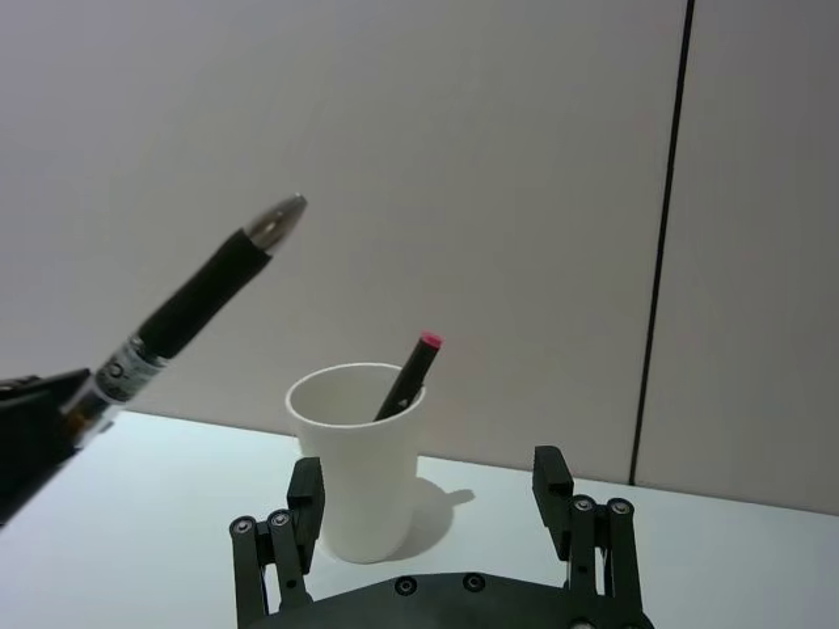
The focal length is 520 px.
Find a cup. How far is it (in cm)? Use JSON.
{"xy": [355, 447], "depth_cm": 29.4}
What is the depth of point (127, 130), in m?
0.432
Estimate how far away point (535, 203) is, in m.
0.358
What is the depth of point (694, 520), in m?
0.365
